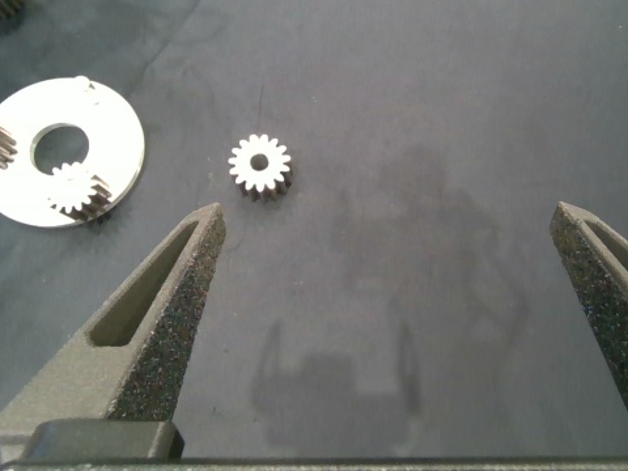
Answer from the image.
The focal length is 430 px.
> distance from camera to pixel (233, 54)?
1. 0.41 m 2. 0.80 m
1
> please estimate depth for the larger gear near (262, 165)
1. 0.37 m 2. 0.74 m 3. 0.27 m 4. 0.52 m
1
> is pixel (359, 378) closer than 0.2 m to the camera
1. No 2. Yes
1
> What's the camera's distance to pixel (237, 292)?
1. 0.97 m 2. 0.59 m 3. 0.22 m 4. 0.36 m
4
